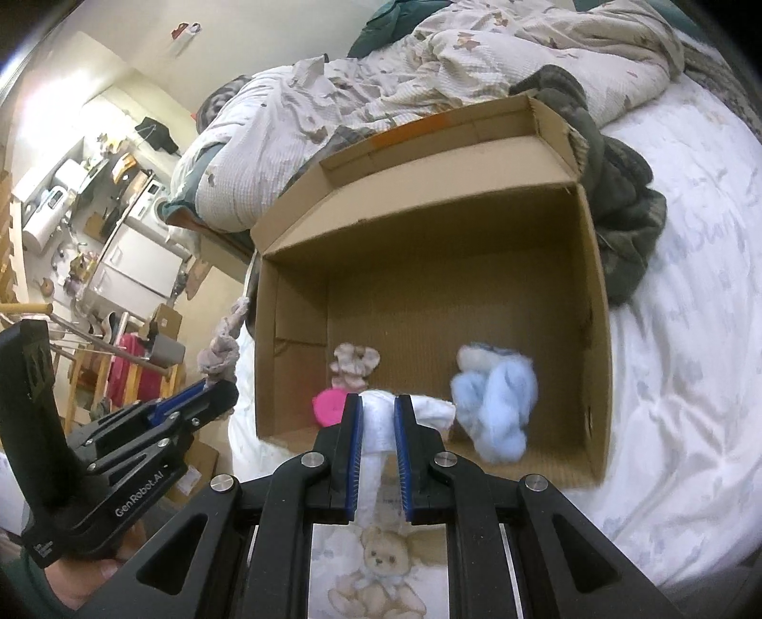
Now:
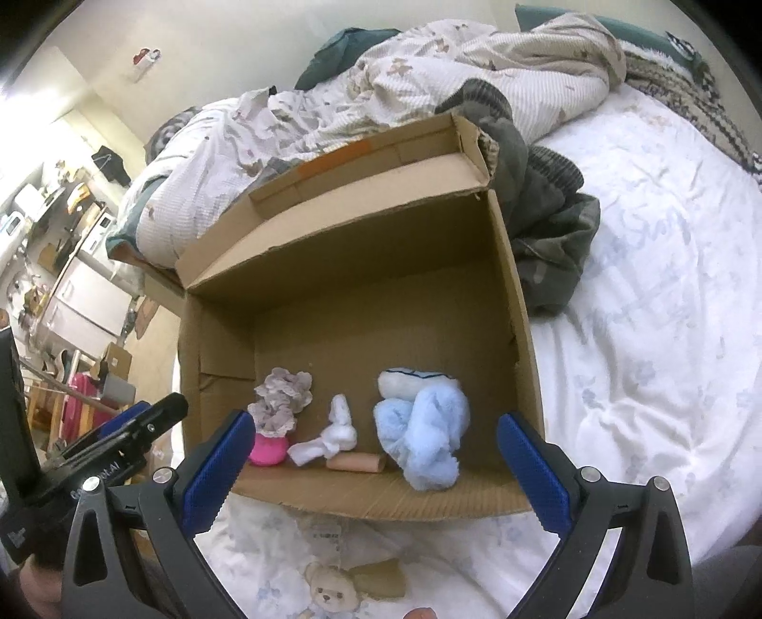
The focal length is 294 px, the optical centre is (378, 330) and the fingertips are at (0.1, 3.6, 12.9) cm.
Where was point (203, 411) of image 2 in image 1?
[276, 376]
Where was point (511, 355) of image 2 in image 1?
[581, 341]
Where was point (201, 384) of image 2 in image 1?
[275, 349]
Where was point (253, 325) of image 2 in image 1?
[327, 293]
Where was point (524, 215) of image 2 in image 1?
[598, 206]
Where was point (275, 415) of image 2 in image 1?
[348, 381]
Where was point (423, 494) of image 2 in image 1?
[493, 466]
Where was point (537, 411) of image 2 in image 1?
[609, 397]
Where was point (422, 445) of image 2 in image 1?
[496, 419]
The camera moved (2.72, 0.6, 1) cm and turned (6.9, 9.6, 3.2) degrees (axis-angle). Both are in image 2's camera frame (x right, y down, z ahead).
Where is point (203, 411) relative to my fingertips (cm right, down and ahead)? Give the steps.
In image 1: (276, 376)
Lens distortion: too large to triangulate
Estimated depth ~ 24.1 cm
Right of the camera ~ -17.0 cm
Down from the camera ~ 7.9 cm
Offset = (right, down, depth) - fingertips = (-17.0, 7.9, 24.1) - (0.1, 3.6, 12.9) = (-17.1, 4.3, 11.2) cm
If I closed now, would that point be between the fingertips? no
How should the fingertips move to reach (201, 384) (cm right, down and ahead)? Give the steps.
In image 1: (275, 349)
Lens distortion: too large to triangulate
Estimated depth ~ 24.6 cm
Right of the camera ~ -17.4 cm
Down from the camera ~ 5.3 cm
Offset = (right, down, depth) - fingertips = (-17.4, 5.3, 24.6) - (0.1, 3.6, 12.9) = (-17.5, 1.7, 11.7) cm
If I closed now, would that point be between the fingertips? no
